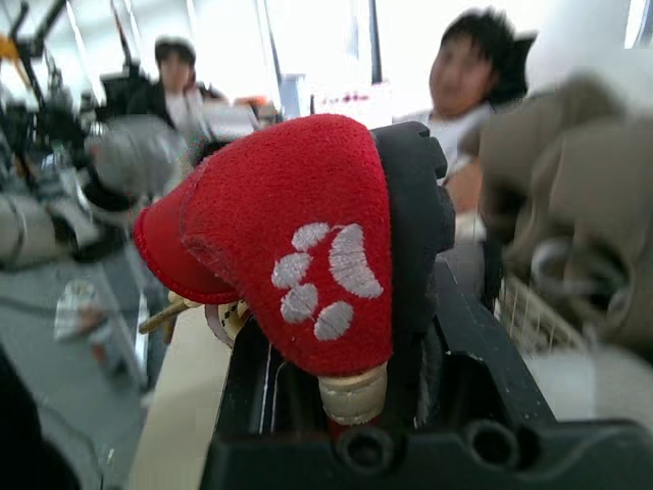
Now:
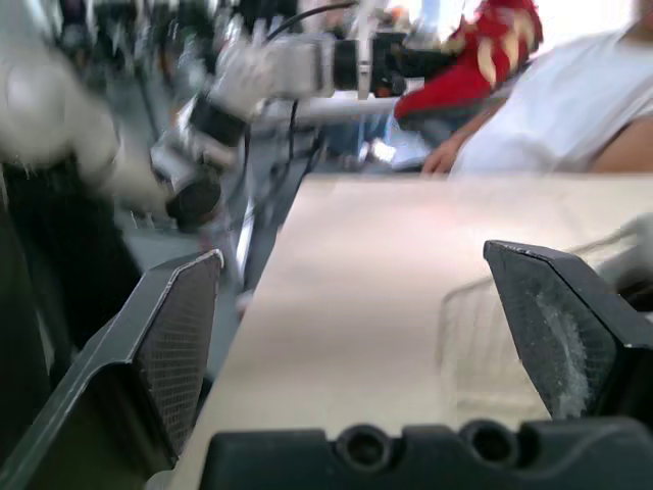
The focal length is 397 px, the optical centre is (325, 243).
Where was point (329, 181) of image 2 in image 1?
hidden
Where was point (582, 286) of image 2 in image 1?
on the gripper
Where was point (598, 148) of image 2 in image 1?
hidden
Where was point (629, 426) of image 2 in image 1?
on the gripper
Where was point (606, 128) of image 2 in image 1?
hidden
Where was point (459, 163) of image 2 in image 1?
hidden
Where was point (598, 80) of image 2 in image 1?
hidden
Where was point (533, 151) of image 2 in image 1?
hidden
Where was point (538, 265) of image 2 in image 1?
on the gripper
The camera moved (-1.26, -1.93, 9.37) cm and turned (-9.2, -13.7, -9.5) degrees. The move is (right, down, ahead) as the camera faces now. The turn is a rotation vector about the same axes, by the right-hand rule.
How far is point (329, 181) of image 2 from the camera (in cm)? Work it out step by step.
Match in image 1: hidden, so can't triangulate
Estimated depth ≈ 69.8 cm
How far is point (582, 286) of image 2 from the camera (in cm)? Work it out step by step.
Match in image 1: it moves with the camera, so can't triangulate
Estimated depth ≈ 6.9 cm
